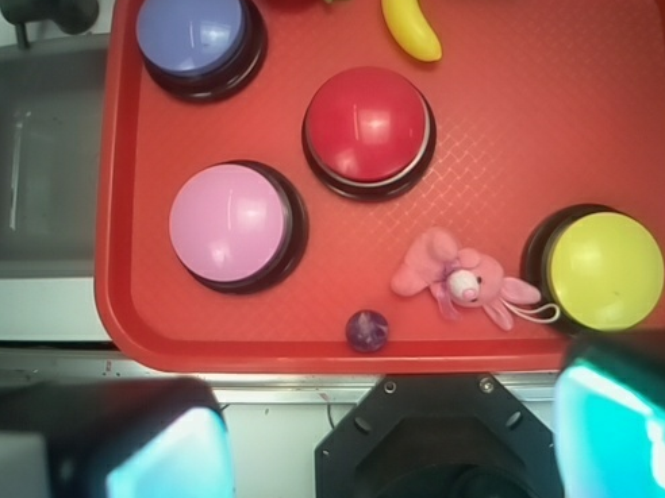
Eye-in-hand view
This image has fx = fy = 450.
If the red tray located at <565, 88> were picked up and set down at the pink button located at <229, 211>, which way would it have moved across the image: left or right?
left
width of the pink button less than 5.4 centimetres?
no
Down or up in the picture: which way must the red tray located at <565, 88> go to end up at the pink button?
down
